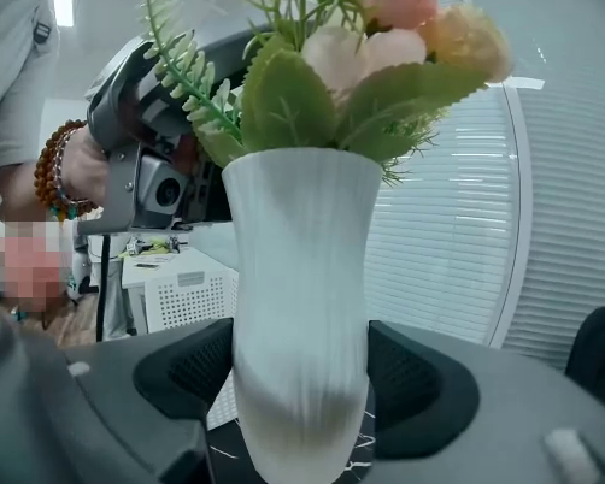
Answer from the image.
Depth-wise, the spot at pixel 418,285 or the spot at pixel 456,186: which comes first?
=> the spot at pixel 456,186
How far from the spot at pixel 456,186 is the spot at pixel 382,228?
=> 9.6 in
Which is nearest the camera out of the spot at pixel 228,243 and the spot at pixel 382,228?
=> the spot at pixel 382,228
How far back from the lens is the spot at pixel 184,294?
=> 19.1 in
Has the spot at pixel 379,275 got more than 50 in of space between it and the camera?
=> no
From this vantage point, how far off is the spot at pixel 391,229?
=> 20.4 in
